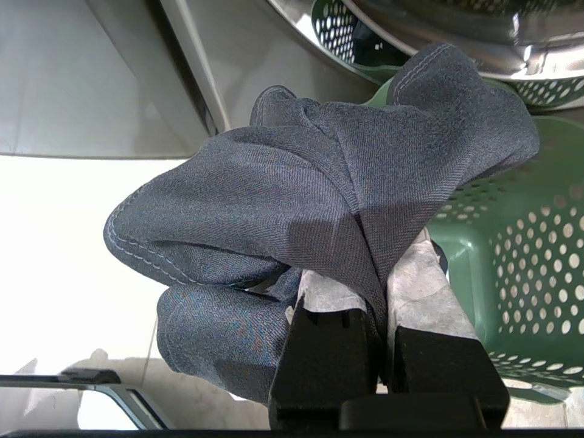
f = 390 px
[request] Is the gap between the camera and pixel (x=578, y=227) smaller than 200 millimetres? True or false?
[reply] false
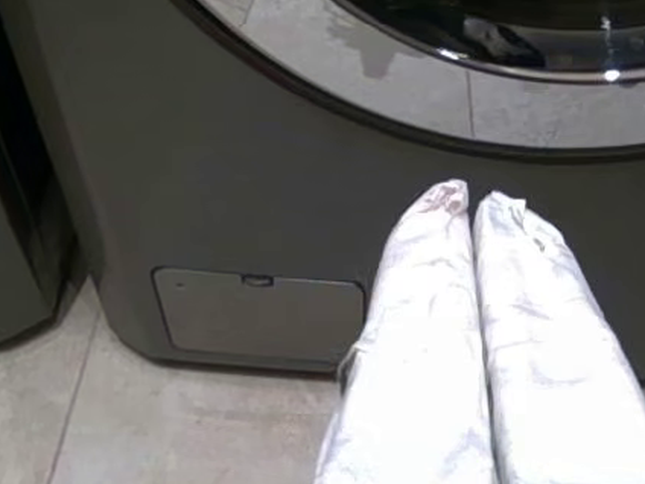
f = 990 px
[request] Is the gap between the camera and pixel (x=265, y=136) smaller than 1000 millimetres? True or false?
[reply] true
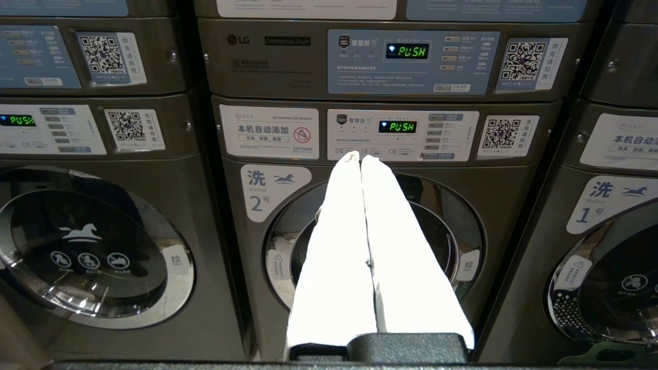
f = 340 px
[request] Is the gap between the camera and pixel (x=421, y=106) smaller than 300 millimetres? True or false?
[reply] false
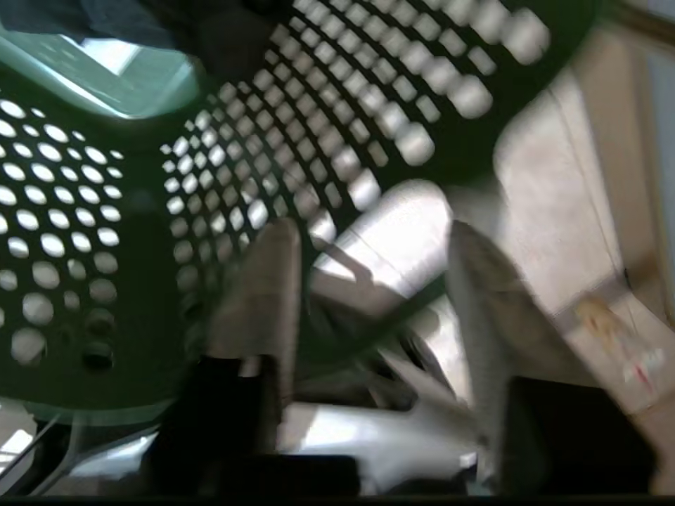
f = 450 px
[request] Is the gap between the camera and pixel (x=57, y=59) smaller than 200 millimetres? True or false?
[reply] false
